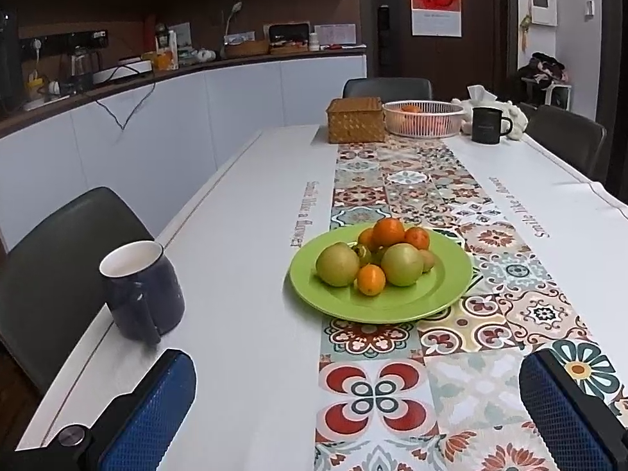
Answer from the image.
By true physical size, the smaller of the dark blue mug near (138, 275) and the green fruit near (338, 264) is the green fruit.
With the camera unmoved, the horizontal direction the green plate near (449, 278) must move in to be centred is left.
If the robot picked up the green plate near (449, 278), it would carry it to the dark blue mug by moving it to the left in the frame.
Since the green fruit near (338, 264) won't move, the green plate near (449, 278) must go to the left in the image to meet it.
